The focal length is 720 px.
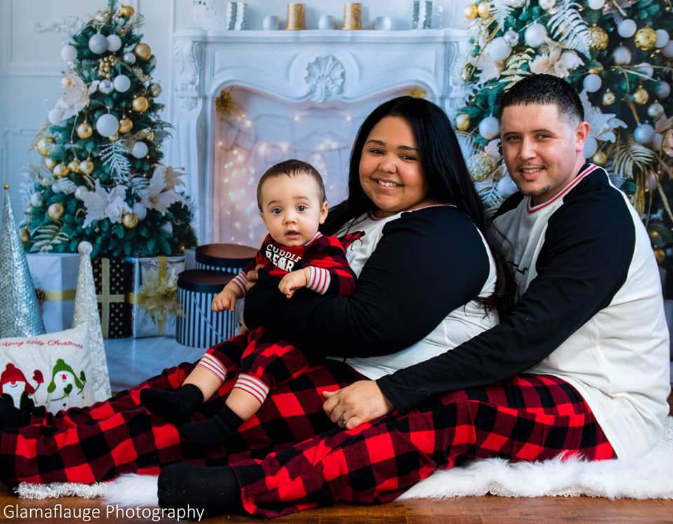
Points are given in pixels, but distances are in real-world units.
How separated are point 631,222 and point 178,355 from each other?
6.78ft

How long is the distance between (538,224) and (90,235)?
206 cm

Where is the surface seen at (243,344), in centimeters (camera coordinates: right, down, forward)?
(-24, 21, 189)

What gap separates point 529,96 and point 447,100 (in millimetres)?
1208

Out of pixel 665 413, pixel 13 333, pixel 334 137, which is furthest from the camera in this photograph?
pixel 334 137

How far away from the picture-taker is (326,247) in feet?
5.86

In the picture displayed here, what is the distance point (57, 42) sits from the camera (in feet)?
10.2

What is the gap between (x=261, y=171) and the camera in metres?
3.23

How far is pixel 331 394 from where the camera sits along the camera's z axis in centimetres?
171

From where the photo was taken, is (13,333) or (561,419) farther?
(13,333)

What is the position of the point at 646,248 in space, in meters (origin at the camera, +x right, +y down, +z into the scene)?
(0.78, -0.03, 1.83)

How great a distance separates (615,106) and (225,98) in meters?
1.70

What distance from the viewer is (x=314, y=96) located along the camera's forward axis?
3.13m

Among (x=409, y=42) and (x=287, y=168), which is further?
(x=409, y=42)

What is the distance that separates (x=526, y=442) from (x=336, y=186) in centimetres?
175

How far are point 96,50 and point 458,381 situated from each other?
2240 millimetres

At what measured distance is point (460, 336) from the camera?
179 centimetres

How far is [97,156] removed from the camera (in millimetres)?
3162

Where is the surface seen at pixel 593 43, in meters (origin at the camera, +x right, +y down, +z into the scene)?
(1.08, -0.92, 3.05)

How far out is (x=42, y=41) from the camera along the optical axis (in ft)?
10.2

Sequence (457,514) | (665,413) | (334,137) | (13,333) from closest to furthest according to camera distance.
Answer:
(457,514) < (665,413) < (13,333) < (334,137)

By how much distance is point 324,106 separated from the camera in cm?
317

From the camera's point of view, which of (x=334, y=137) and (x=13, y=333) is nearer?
(x=13, y=333)
